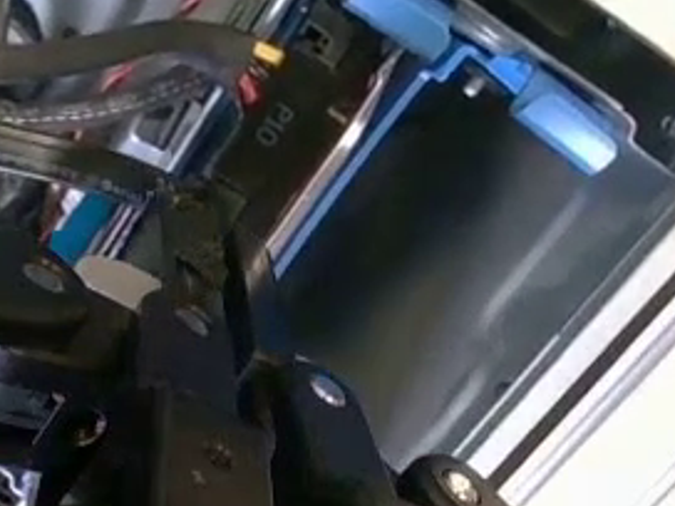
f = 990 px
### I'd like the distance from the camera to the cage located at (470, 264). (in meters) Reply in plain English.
The cage located at (470, 264) sits 0.222 meters from the camera.

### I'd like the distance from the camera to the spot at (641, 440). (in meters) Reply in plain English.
The spot at (641, 440) sits 0.369 meters from the camera.

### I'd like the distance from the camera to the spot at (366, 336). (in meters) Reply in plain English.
The spot at (366, 336) sits 0.246 meters from the camera.

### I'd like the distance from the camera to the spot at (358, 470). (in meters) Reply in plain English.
The spot at (358, 470) sits 0.108 meters from the camera.

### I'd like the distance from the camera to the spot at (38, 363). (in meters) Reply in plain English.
The spot at (38, 363) sits 0.100 meters from the camera.

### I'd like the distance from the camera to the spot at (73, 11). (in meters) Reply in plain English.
The spot at (73, 11) sits 0.289 meters from the camera.

